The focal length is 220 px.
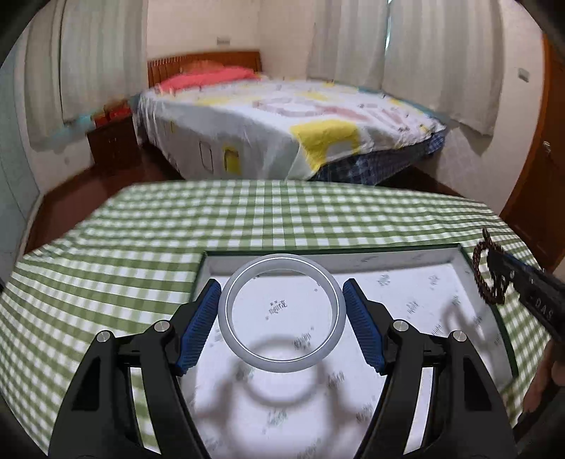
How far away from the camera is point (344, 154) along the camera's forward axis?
50.5cm

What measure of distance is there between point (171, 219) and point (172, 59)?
2.266 meters

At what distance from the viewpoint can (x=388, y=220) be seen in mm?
341

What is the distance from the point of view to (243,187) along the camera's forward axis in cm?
40.4

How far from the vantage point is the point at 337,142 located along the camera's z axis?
475mm

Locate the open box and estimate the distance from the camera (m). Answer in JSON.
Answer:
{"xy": [388, 255], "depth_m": 0.229}

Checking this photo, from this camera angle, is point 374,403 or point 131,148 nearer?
point 374,403

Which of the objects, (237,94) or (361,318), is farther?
(237,94)

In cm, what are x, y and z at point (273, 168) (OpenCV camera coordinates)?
(-2.1, -12.9, 46.0)

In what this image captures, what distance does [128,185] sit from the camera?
1.353 meters

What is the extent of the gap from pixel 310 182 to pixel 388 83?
154.9 centimetres

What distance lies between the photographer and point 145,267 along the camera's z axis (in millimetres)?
234

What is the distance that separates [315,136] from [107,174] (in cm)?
198.4

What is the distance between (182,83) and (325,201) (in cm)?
182.5

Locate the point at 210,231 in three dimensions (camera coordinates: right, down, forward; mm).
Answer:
(-105, 5, 305)

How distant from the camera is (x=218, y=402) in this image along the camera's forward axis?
131 mm

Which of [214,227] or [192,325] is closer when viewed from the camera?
[192,325]

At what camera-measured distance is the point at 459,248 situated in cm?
22.9
